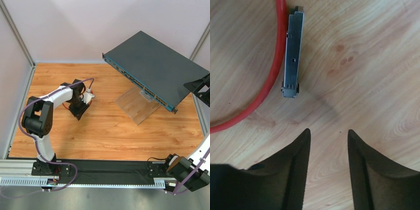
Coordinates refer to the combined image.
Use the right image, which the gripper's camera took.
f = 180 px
How far in the gripper's pointing direction does the small grey metal stub near 292,53 lie beyond the fingertips, in cm? No need to be exact. Write numbers in words.
one centimetre
How far must I translate sideways so my jaws align with the small grey metal stub near 292,53, in cm? No need to be exact. Write numbers in words.
two centimetres left
